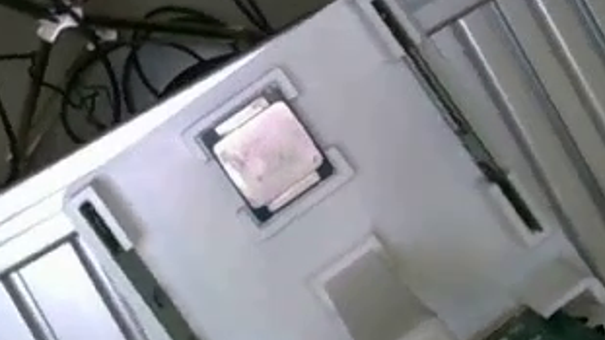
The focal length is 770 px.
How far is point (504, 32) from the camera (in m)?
0.393
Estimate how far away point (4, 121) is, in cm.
121.4
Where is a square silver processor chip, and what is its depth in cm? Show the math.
Pixel: (271, 160)
Edge pixels: (238, 111), (297, 196)
Span in pixels = √((297 - 238)² + (196 - 111)²) = 103 px
Physical span ≈ 5.0 cm
Depth = focal length × physical span / span in pixels = 770 × 5.0 / 103 = 37.4 cm
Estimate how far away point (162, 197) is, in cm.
37.9
